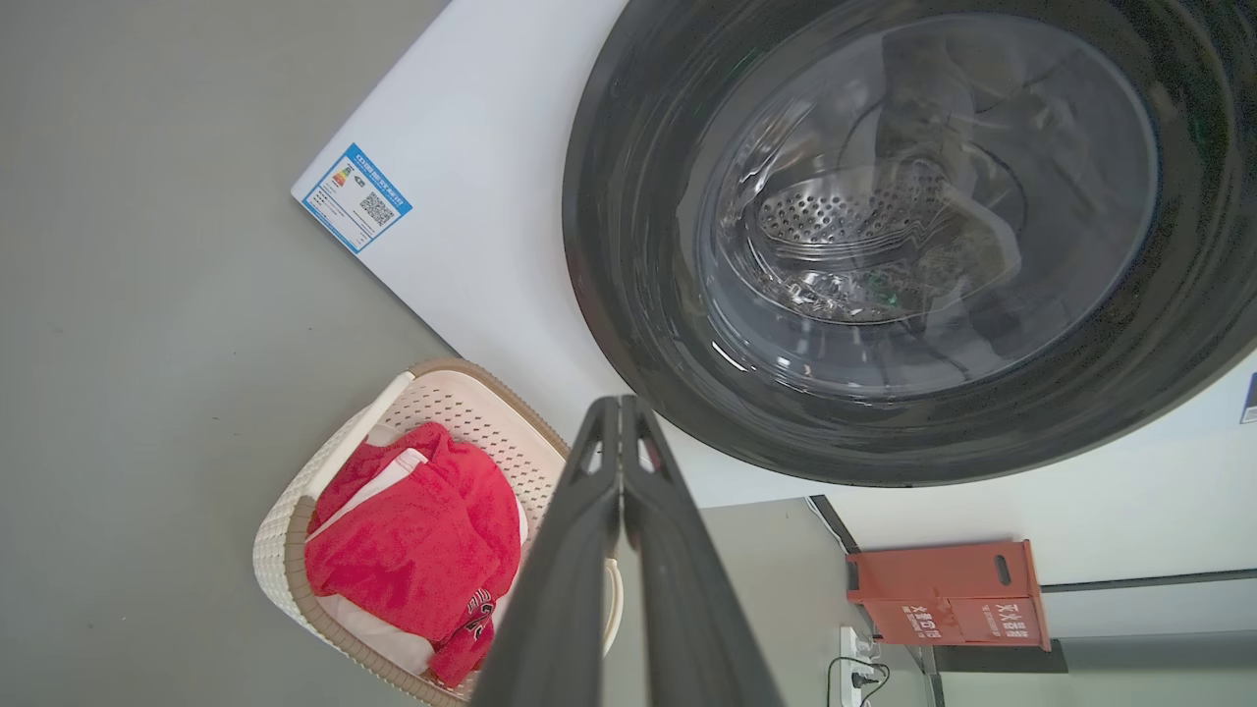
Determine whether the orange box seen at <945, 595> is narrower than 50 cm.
yep

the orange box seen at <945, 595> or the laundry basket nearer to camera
Between the orange box seen at <945, 595> and the laundry basket, the one more in the foreground is the laundry basket.

